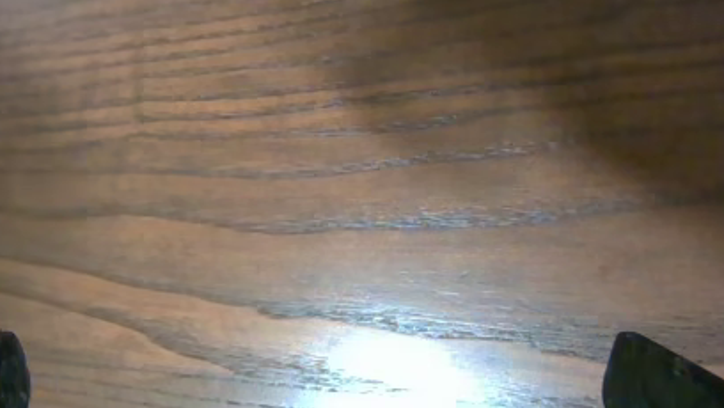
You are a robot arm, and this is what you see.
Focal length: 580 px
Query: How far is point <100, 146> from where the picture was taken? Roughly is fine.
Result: 0.19 m.
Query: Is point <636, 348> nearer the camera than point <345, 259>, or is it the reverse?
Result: Point <636, 348>.
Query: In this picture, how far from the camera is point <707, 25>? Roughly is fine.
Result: 0.14 m.
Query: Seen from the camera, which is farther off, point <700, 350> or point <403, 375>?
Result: Point <403, 375>.
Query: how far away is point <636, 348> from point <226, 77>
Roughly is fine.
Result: 0.13 m.
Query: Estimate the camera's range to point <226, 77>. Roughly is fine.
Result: 0.18 m.
